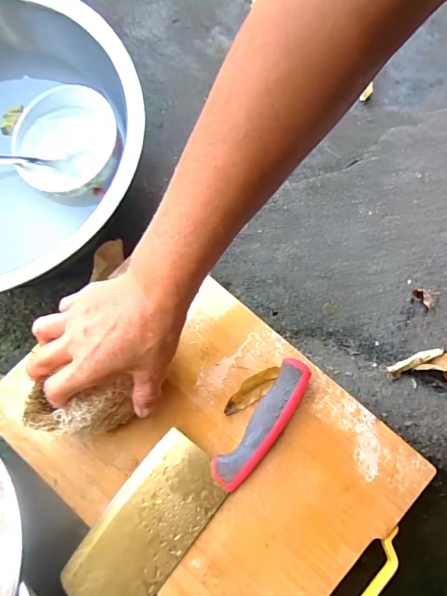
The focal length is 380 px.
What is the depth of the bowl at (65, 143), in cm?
44.6
